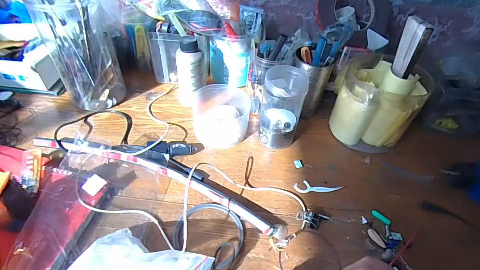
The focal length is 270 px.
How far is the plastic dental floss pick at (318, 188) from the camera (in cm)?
40.9
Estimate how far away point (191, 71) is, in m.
0.475
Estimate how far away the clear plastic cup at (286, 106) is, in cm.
44.0
